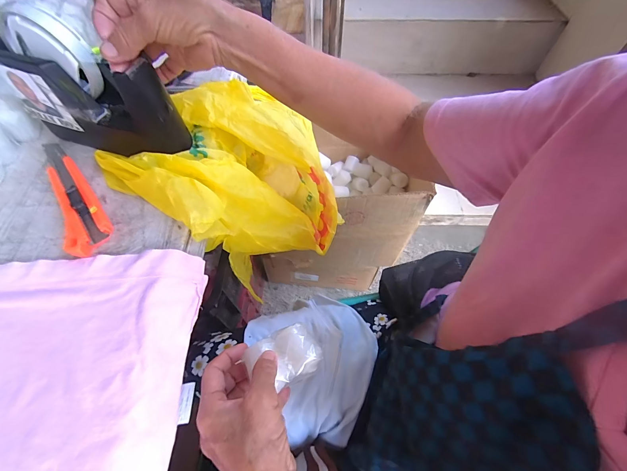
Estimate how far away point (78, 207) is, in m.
0.295
